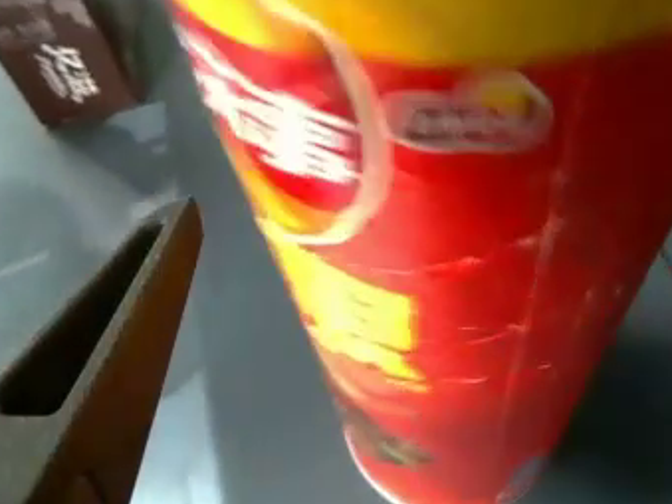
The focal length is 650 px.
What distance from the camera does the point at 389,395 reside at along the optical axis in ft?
0.374

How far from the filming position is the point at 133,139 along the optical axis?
29.6 centimetres

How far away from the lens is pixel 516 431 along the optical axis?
12.7cm

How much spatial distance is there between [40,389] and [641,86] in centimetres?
7.9

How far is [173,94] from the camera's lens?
30.8cm

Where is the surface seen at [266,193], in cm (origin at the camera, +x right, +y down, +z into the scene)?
(-0.9, -0.7, 8.4)

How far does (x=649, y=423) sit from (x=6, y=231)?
25.4 centimetres

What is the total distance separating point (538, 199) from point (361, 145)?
2.0cm

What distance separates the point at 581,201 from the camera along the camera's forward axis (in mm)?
70

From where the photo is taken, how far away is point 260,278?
10.00 inches

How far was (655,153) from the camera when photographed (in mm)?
67

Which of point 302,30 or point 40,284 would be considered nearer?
point 302,30

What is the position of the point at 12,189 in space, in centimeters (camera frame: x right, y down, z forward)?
(-13.4, -2.6, 28.8)

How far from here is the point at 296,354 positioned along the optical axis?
0.773ft

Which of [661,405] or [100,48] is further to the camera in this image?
[100,48]

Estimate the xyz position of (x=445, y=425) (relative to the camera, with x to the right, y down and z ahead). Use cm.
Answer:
(2.1, 3.2, 12.0)

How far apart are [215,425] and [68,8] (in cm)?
16.4

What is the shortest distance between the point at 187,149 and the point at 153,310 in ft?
0.648

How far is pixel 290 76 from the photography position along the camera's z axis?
63 millimetres

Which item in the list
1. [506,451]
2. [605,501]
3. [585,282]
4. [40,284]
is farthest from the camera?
[40,284]

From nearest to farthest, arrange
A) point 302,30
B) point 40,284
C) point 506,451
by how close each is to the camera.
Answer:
point 302,30, point 506,451, point 40,284

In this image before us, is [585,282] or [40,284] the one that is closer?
[585,282]
